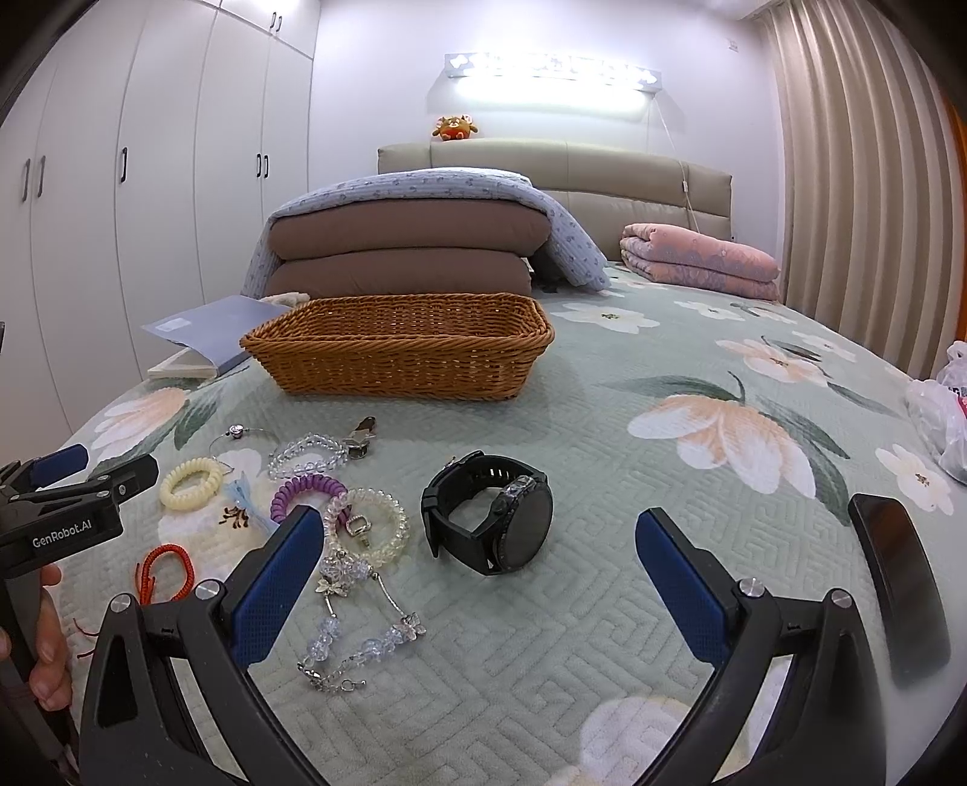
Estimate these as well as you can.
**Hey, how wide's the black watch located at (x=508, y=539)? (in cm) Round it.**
About 7 cm

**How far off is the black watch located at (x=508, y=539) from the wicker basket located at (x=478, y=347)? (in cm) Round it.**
About 16 cm

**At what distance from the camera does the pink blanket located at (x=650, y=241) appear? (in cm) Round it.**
About 119 cm

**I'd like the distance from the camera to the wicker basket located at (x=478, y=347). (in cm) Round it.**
About 28 cm

